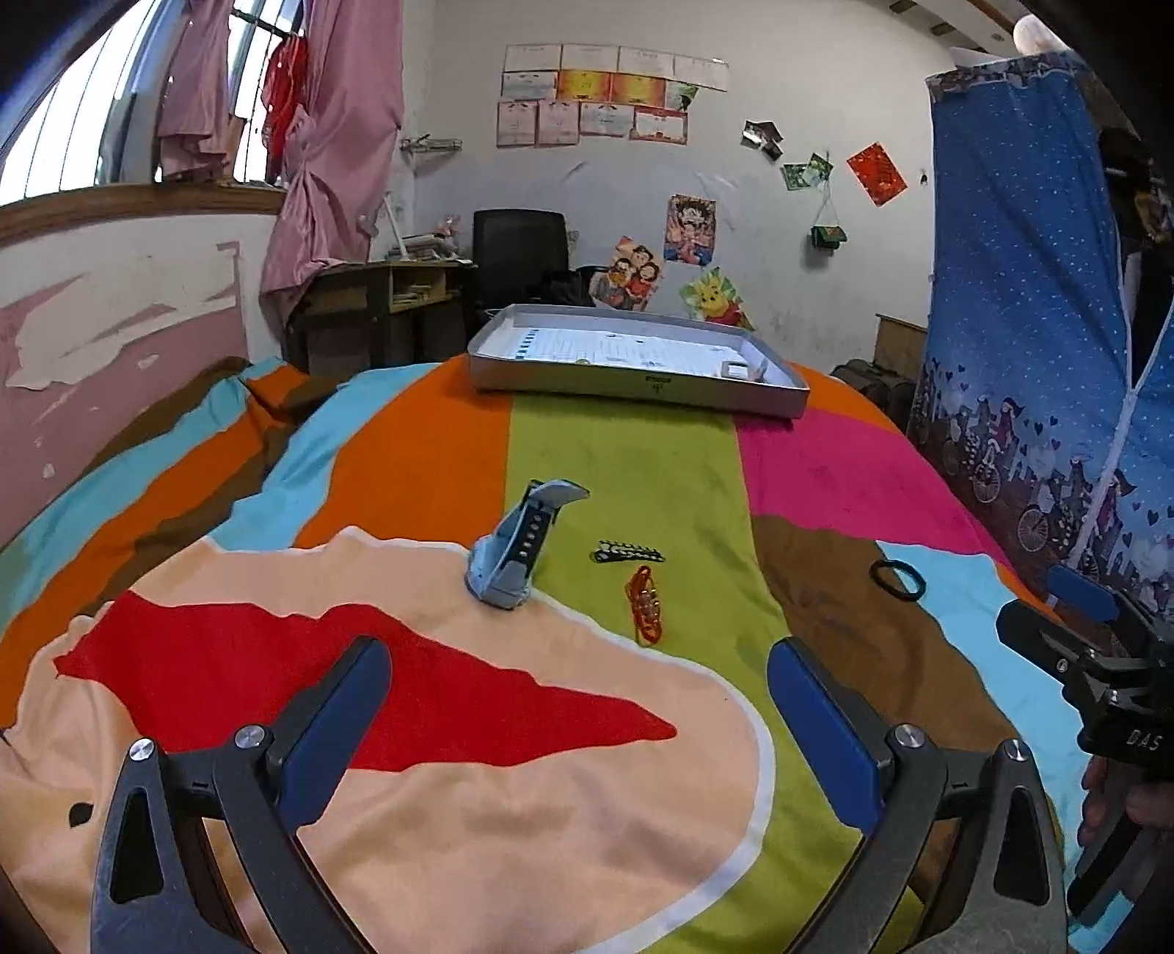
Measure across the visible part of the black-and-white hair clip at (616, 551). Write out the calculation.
True size: about 5.4 cm
Opposite edges: (592, 551), (660, 551)
Size in the image = 660 - 592 = 68 px
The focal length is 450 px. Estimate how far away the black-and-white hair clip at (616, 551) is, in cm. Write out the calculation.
Distance from the camera = focal length * true size / size in the image = 450 * 5.4 / 68 = 35.7 cm
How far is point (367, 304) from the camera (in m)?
1.029
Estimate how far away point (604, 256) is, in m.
1.959
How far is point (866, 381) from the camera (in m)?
1.250
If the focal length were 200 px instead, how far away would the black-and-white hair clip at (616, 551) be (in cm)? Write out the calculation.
Distance from the camera = focal length * true size / size in the image = 200 * 5.4 / 68 = 15.9 cm
